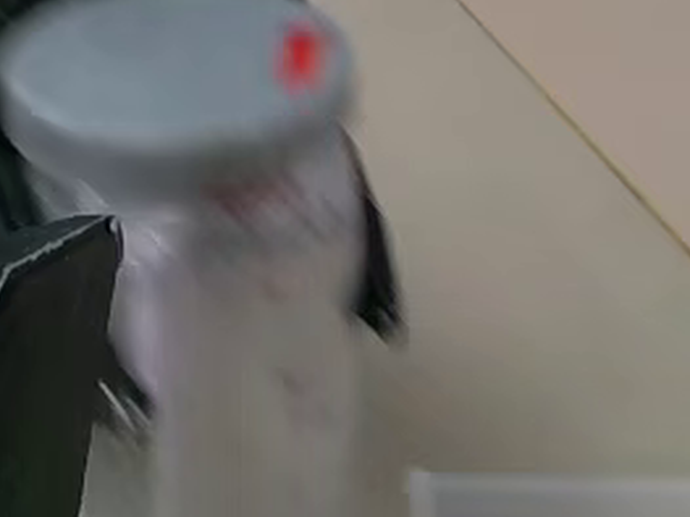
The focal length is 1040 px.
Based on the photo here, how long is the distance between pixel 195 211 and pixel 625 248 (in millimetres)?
313

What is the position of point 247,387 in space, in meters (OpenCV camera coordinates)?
(-0.014, 0.018, 0.152)

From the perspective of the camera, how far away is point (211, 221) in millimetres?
135

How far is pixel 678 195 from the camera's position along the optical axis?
17.55 inches

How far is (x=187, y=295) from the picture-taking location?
0.140m

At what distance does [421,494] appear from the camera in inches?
12.56

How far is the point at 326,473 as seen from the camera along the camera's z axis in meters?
0.173

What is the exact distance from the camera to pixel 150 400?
0.492 ft

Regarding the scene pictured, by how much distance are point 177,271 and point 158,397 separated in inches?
0.84

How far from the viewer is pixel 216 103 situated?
0.439 ft

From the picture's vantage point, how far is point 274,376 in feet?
0.505

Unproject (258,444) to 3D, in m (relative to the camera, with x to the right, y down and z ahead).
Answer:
(-0.013, 0.028, 0.160)

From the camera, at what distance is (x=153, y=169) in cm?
13.0

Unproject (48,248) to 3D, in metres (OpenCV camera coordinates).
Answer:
(-0.024, -0.001, 0.085)
